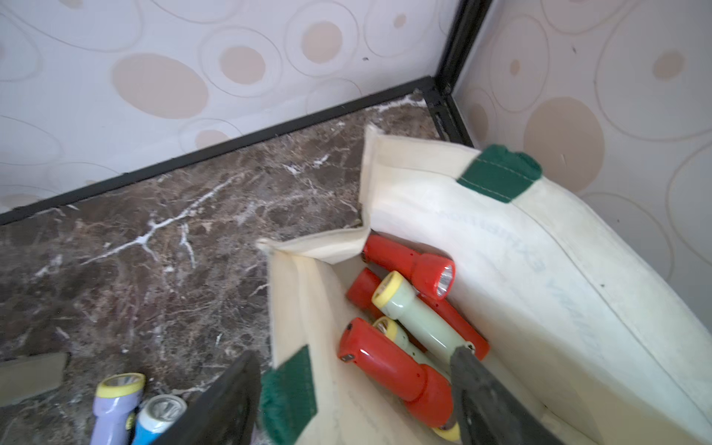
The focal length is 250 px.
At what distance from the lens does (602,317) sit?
0.536ft

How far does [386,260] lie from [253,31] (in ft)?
1.013

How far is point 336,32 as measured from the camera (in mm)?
334

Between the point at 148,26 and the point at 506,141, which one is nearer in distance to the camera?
the point at 148,26

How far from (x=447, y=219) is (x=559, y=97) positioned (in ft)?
0.623

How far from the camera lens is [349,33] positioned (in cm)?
34.2

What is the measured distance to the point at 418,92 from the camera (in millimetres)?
427

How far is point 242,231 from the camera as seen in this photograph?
0.386m

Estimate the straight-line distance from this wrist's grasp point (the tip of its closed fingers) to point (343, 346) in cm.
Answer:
15.8

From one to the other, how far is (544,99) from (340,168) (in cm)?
27.5

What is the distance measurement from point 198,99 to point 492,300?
461mm

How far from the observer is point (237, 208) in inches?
15.52

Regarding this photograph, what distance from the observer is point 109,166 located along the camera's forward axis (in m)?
0.422

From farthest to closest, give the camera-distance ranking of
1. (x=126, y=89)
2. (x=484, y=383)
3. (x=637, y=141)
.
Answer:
(x=126, y=89) → (x=637, y=141) → (x=484, y=383)

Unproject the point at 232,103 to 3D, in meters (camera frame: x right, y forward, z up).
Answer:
(-0.190, 0.389, 0.171)

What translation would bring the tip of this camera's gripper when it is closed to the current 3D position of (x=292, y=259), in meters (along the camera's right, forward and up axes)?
(-0.041, 0.069, 0.027)

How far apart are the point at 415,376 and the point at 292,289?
0.170 m

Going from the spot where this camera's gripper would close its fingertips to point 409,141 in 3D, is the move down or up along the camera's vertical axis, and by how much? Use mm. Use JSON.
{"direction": "up", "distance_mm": 97}

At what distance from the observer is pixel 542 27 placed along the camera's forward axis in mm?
271

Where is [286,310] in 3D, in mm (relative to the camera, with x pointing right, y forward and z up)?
(-40, 147, -50)

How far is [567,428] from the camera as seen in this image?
26.3 centimetres

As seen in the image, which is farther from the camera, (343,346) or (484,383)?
(343,346)

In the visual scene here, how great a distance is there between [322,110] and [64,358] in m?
0.516

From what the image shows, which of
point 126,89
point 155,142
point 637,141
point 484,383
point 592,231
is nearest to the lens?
point 484,383

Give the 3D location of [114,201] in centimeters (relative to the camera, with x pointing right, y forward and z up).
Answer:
(-39.4, 40.7, 3.0)

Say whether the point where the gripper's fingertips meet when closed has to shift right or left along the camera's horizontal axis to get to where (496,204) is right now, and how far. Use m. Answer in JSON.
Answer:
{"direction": "right", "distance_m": 0.104}

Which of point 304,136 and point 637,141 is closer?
point 637,141
